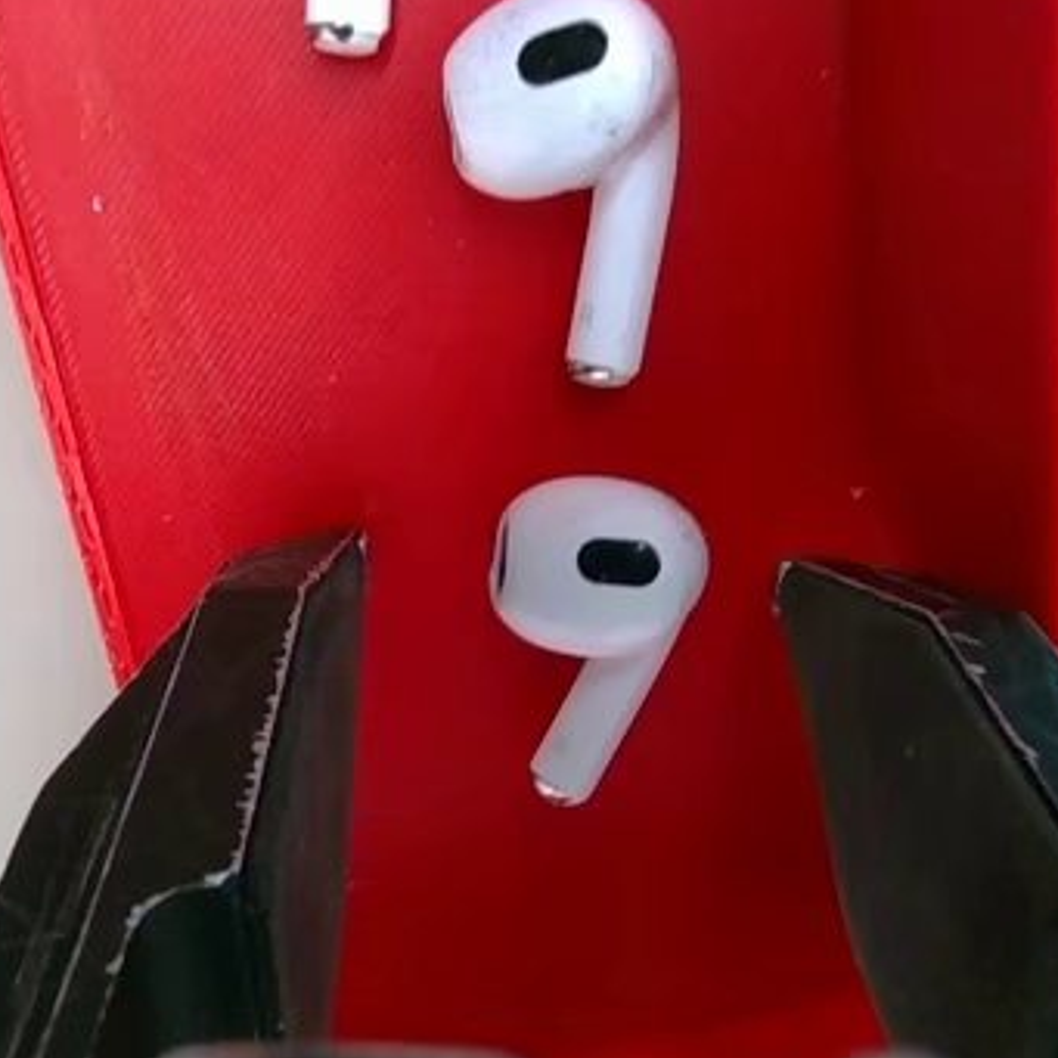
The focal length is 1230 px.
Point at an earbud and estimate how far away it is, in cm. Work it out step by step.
Position in the image: (560, 76)
Opposite edges: (470, 181), (671, 181)
Apparent size = 671 - 470 = 201 px
Physical size: about 1.5 cm
Depth = focal length * physical size / apparent size = 1230 * 1.5 / 201 = 9.2 cm
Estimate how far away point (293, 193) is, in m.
0.097
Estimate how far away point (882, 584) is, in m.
0.094
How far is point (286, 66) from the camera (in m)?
0.094
